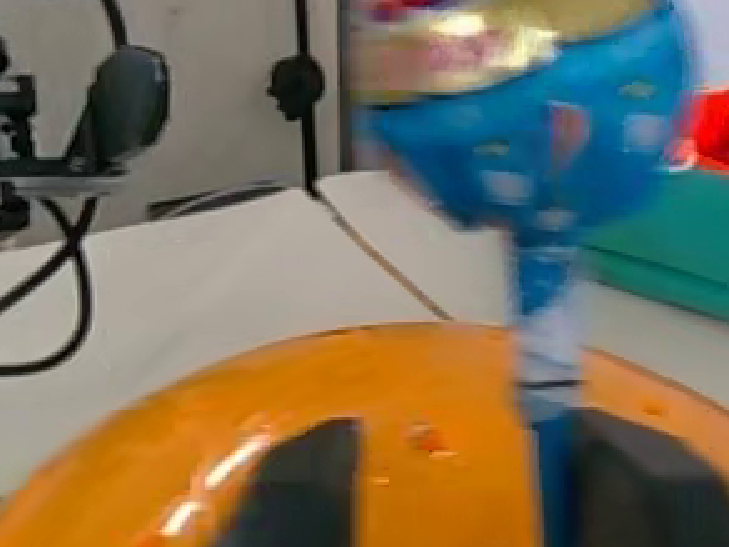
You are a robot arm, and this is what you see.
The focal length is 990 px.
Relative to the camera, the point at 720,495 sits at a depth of 7.6 cm.
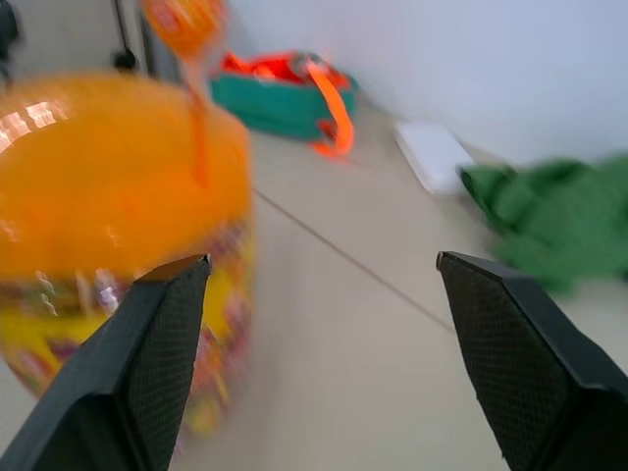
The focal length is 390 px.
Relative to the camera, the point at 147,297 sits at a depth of 7.1 cm.
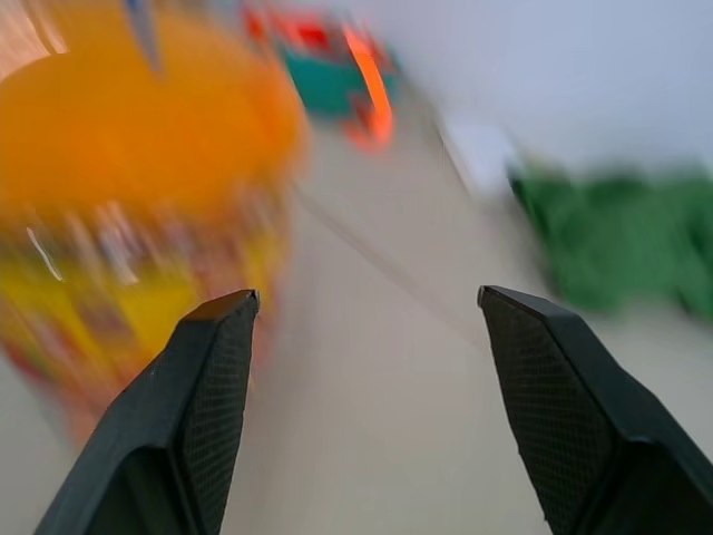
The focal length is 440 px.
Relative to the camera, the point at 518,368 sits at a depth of 8.3 cm.
